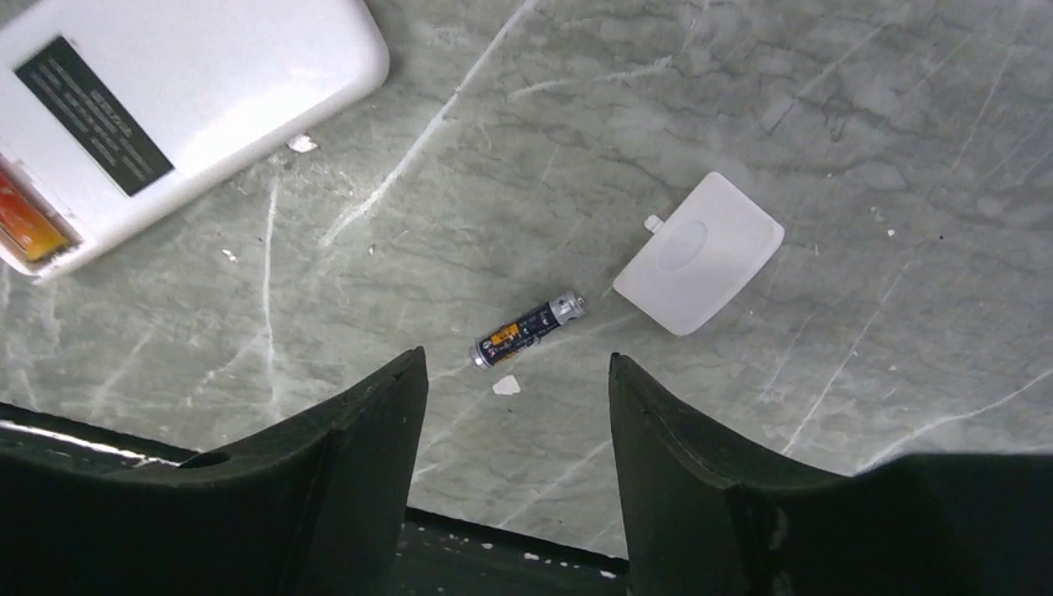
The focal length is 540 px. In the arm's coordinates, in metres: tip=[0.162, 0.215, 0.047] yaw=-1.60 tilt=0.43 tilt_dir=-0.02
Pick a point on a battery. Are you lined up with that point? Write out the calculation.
Battery: pixel (520, 334)
Going straight down, the gripper lands at: (520, 301)
Gap right in the image ≈ 0.000 m
Gap up in the image ≈ -0.008 m
Image right, in the arm's axes = (cos(yaw), sin(yaw)) = (cos(-1.60), sin(-1.60)) = (-0.029, -1.000)
Image up, in the arm's axes = (-sin(yaw), cos(yaw)) = (1.000, -0.029)
Move = gap right × image right + gap up × image up = 0.000 × (-0.029, -1.000) + (-0.008) × (1.000, -0.029) = (-0.008, 0.000) m
Goal = tip + move = (0.162, 0.215) + (-0.008, 0.000) = (0.154, 0.215) m
Length of the move = √((-0.008)² + 0.000²) = 0.008 m
Lined up (within 0.02 m)? 0.008 < 0.02, so yes
